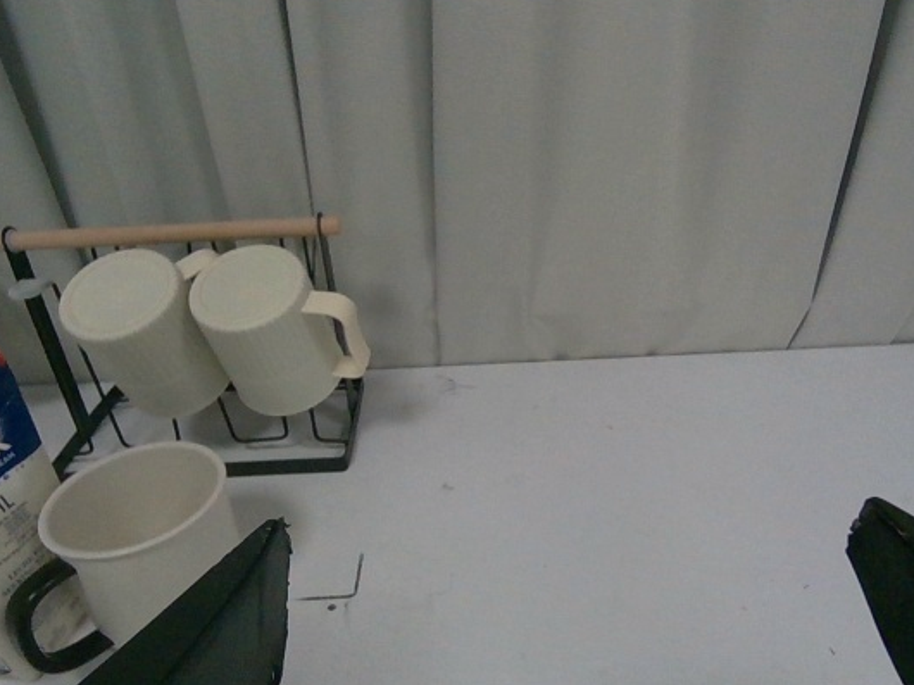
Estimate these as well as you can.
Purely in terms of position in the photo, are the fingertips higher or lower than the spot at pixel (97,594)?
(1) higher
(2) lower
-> (1)
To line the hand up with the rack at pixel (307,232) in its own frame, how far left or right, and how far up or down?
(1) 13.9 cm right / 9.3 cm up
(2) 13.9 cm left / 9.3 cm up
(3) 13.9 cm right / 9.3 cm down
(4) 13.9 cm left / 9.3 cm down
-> (4)
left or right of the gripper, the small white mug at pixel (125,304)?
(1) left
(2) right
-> (1)
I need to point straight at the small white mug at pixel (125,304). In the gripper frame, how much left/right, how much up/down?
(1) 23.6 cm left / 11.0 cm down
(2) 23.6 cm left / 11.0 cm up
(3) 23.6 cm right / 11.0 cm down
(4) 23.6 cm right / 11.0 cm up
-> (1)
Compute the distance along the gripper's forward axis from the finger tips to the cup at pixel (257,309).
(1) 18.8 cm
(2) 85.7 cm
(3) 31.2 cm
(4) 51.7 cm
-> (3)
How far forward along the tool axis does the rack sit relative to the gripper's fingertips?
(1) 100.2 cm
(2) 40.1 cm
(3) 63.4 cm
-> (2)
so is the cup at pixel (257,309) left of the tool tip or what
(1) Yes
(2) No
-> (1)
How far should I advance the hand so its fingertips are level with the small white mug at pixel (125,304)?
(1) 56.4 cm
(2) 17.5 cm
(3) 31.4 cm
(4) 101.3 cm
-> (3)
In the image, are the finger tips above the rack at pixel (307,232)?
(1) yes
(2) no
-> (2)
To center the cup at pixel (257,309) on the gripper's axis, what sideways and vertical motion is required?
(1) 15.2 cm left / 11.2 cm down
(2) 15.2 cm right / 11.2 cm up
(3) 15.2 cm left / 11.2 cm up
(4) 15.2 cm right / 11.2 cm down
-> (1)
